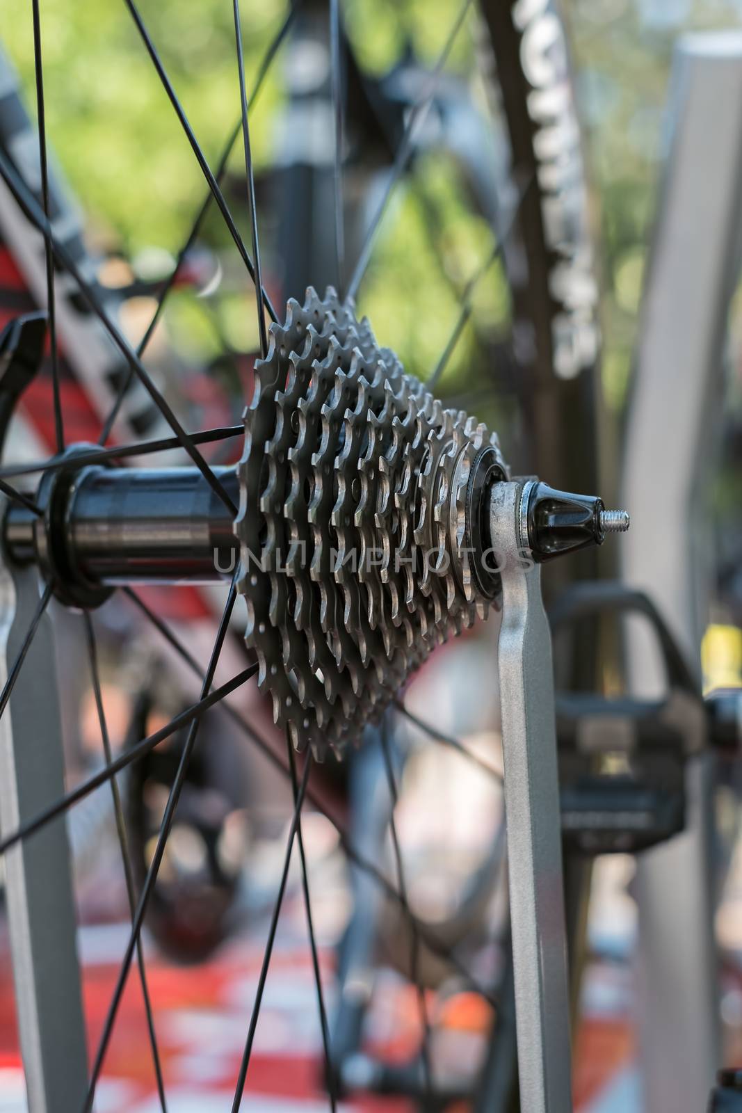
the black pedal overall length = 10 centimetres.
longest side of the rear cassette = 11 centimetres.
lens-to-black pedal distance = 71 centimetres.
